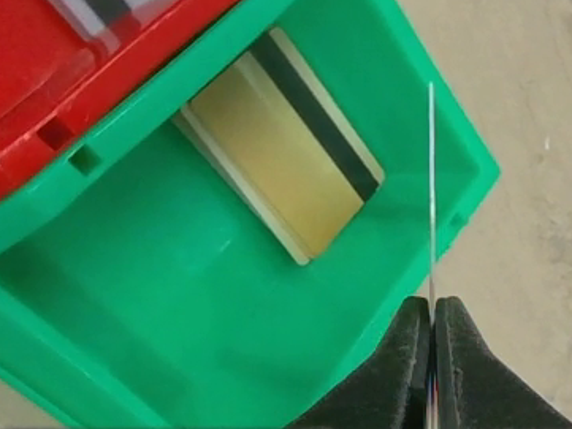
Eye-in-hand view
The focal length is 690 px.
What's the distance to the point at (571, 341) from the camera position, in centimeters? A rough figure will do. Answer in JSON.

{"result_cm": 43}

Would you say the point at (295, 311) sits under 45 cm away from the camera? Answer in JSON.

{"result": true}

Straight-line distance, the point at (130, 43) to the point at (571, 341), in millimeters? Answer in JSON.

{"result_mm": 345}

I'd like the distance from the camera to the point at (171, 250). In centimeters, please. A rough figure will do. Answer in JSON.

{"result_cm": 29}

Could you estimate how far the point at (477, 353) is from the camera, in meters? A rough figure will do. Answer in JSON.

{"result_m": 0.10}

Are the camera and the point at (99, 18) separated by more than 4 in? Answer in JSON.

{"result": true}

